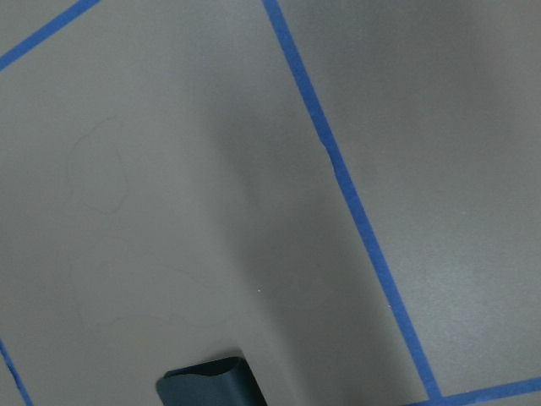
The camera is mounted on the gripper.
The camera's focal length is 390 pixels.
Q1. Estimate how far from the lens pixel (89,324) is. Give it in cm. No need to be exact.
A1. 38

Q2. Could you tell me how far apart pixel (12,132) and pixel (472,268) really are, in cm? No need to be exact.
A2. 41

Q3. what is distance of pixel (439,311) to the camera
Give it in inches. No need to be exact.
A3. 11

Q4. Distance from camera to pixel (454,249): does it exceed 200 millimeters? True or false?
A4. true

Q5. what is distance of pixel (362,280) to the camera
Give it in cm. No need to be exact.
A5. 30

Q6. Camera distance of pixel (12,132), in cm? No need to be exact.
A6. 36

